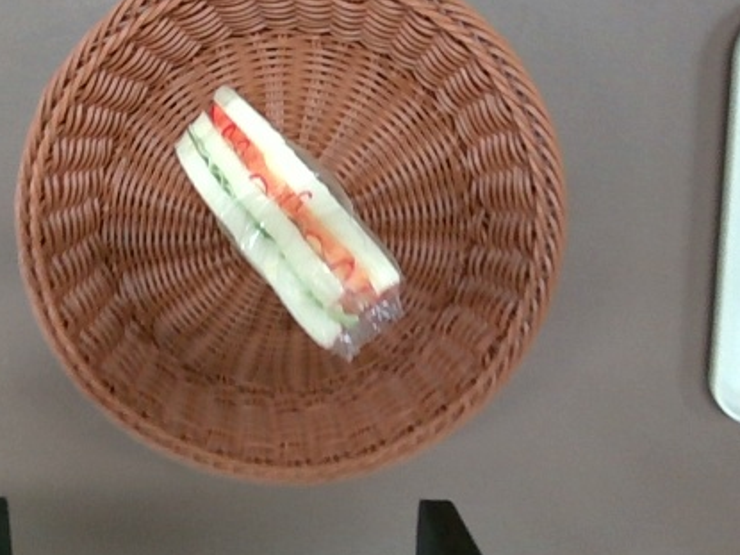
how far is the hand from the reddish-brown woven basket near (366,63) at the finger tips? I'd put it at 28.9cm.
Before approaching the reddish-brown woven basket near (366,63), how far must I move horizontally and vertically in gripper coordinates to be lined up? Go 6.7cm to the right and 13.8cm up.
